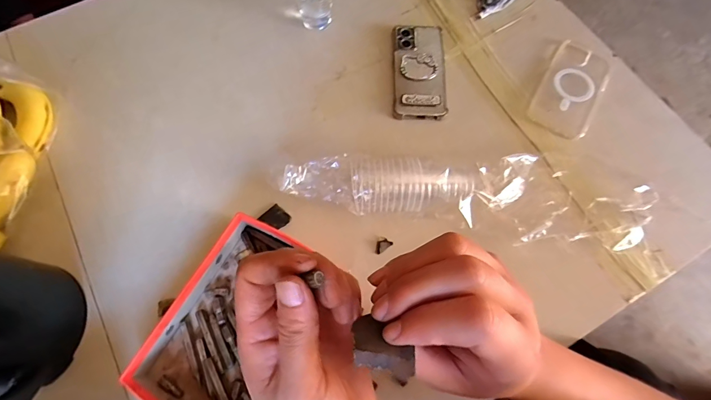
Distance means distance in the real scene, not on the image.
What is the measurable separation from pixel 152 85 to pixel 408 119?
1.233ft

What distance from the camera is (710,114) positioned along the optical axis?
1.05m

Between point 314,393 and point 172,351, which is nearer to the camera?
point 314,393

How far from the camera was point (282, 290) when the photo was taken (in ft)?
0.61

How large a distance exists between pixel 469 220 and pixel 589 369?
0.648 ft

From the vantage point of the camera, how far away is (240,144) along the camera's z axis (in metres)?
0.52

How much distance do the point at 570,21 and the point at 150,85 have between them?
65.1 cm

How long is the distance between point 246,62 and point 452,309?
0.52m

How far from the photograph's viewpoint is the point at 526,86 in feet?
1.82

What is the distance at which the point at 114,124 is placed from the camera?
52.8 centimetres

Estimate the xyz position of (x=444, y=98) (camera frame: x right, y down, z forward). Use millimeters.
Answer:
(124, -142, 528)

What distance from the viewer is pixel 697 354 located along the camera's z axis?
828mm

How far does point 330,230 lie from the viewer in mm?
477

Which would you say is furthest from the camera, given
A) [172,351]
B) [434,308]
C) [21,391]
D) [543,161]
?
[543,161]

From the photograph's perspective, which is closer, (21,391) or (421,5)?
(21,391)

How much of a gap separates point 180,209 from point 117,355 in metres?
0.18

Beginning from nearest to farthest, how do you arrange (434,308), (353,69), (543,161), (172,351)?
(434,308) < (172,351) < (543,161) < (353,69)

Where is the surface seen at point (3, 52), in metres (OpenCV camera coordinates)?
(-0.534, -0.224, 0.572)

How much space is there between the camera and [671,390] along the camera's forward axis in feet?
1.22

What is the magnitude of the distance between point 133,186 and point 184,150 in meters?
0.08

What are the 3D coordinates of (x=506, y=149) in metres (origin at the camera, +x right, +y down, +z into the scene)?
(0.201, -0.067, 0.502)

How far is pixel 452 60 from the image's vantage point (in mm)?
560

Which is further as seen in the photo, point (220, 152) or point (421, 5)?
point (421, 5)
